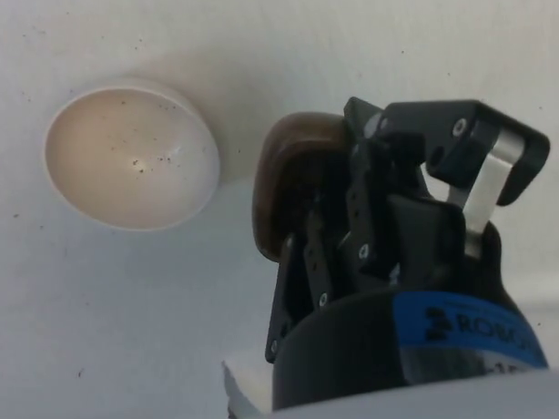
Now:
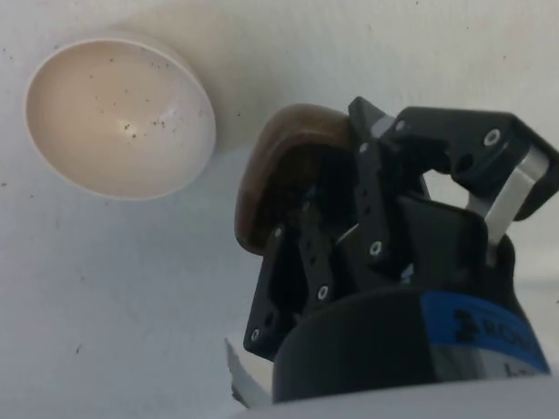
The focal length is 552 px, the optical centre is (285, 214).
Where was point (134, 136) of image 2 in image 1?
[141, 171]
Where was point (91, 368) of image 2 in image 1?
[93, 391]
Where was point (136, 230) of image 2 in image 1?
[140, 258]
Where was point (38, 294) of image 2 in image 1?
[45, 320]
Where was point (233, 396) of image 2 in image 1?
[229, 418]
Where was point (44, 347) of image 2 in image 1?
[48, 371]
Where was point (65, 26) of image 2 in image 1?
[80, 72]
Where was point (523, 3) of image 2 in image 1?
[497, 51]
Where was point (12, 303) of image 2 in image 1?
[19, 329]
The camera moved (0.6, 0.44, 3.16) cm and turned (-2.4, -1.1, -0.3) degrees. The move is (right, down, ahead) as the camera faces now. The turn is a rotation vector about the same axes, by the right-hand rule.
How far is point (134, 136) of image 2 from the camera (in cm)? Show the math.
Match in image 1: (141, 171)
Lens distortion: small
With the camera's turn undone = (141, 171) rotated by (2.4, 1.1, 0.3) degrees = (152, 147)
Parallax in x = 152 - 134 = 18 px
Pixels from centre = 152 - 285 = -133 px
Depth = (focal length * move right - pixels from centre * move ahead) / parallax = (552 * 0.6 - (-133) * 3.16) / 18 = (331.2 - (-420.28)) / 18 = 751.48 / 18 = 41.7 cm
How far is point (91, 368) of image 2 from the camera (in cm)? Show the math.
Match in image 1: (93, 391)
Lens distortion: small
With the camera's turn undone = (93, 391) rotated by (2.4, 1.1, 0.3) degrees = (106, 364)
Parallax in x = 106 - 91 = 15 px
Pixels from centre = 106 - 285 = -179 px
Depth = (focal length * move right - pixels from centre * move ahead) / parallax = (552 * 0.6 - (-179) * 3.16) / 15 = (331.2 - (-565.64)) / 15 = 896.84 / 15 = 59.8 cm
